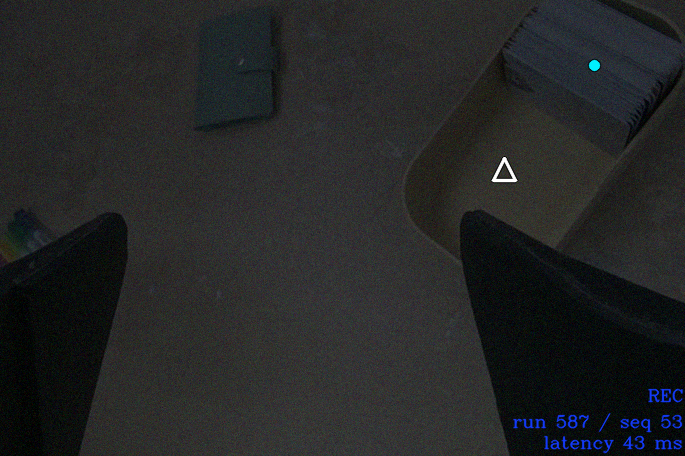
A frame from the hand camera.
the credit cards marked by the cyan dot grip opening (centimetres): 9.0
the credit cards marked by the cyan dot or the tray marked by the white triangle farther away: tray
